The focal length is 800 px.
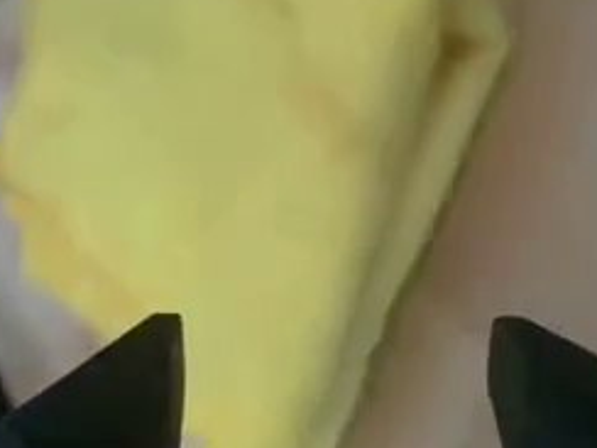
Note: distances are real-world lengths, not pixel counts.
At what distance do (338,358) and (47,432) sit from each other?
0.379 feet

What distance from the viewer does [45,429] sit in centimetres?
6.8

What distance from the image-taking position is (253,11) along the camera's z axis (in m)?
0.185

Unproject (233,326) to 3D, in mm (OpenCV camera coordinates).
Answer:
(-16, 25, 193)

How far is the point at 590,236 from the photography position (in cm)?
15.2

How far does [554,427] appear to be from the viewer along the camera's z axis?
89 millimetres

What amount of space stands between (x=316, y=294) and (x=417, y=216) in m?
0.027

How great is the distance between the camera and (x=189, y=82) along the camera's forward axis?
0.203 m

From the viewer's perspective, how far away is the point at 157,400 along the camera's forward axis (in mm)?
81

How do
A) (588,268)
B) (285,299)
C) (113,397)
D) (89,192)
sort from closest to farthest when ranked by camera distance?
(113,397) < (588,268) < (285,299) < (89,192)

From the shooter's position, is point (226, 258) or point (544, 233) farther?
point (226, 258)

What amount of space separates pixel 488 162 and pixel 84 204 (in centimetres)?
12.4

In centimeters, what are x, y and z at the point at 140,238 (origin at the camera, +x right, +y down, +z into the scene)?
(-4.4, 0.4, 21.9)

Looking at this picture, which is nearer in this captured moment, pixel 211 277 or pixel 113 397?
pixel 113 397

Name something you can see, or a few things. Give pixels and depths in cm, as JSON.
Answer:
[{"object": "folded yellow towel", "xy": [228, 162], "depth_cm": 19.2}]

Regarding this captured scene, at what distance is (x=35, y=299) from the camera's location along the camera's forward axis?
0.348 m

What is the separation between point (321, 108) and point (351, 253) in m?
0.031

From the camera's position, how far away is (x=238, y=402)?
19.2cm
